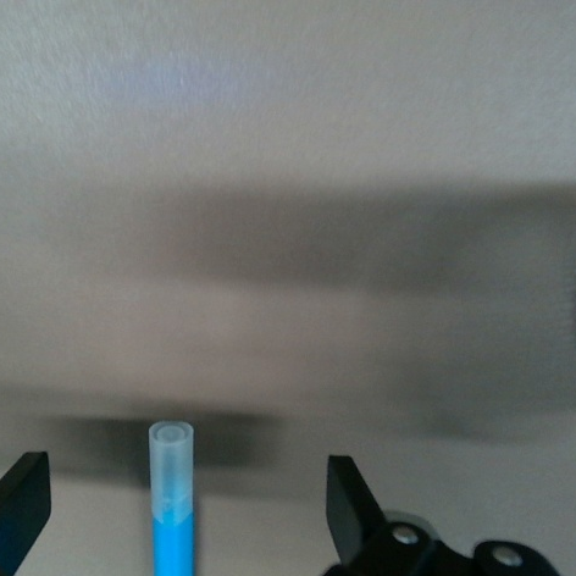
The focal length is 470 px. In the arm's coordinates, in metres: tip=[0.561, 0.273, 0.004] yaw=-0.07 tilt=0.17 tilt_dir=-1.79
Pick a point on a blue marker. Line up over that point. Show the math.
Blue marker: pixel (171, 519)
Going straight down, the gripper lands at: (194, 457)
Offset right in the image ≈ -0.008 m
Offset up in the image ≈ -0.023 m
Image right, in the arm's axes = (cos(yaw), sin(yaw)) = (cos(-0.07), sin(-0.07)) = (0.998, -0.070)
Image up, in the arm's axes = (-sin(yaw), cos(yaw)) = (0.070, 0.998)
Move = offset right × image right + offset up × image up = -0.008 × (0.998, -0.070) + (-0.023) × (0.070, 0.998) = (-0.010, -0.022) m
New position = tip + move = (0.561, 0.273) + (-0.010, -0.022) = (0.551, 0.251) m
Distance to move = √((-0.010)² + (-0.022)²) = 0.024 m
Lined up to begin with (within 0.02 m)? 0.024 ≥ 0.02, so no
